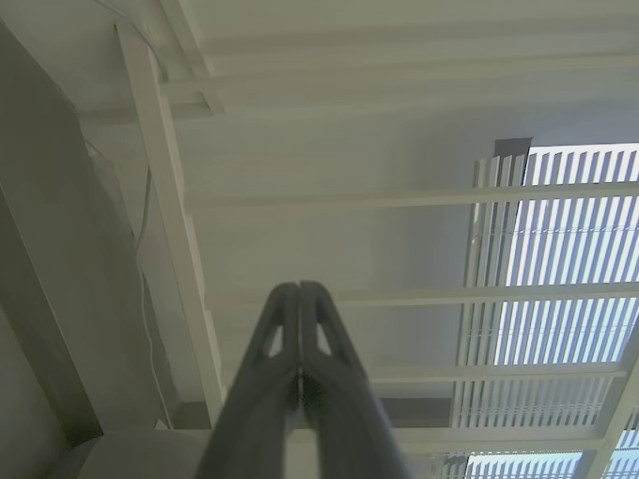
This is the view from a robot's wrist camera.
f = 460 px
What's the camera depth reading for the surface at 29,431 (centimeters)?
About 73.2 centimetres.
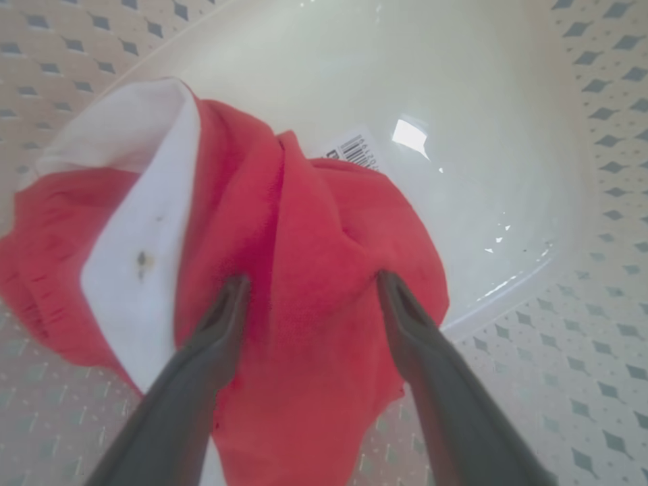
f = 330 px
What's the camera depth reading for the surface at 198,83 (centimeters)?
About 16.8 centimetres.
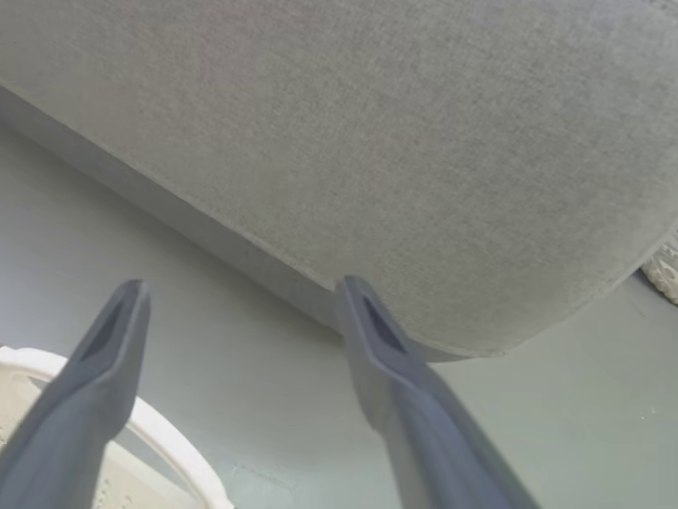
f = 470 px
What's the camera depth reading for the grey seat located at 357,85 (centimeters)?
About 23.8 centimetres.
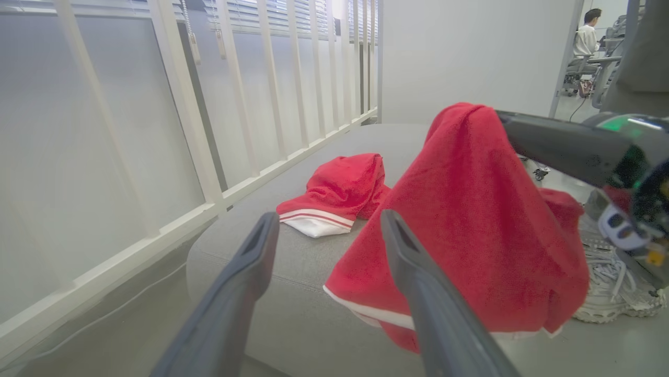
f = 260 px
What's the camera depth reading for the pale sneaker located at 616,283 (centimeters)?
About 59.8 centimetres.
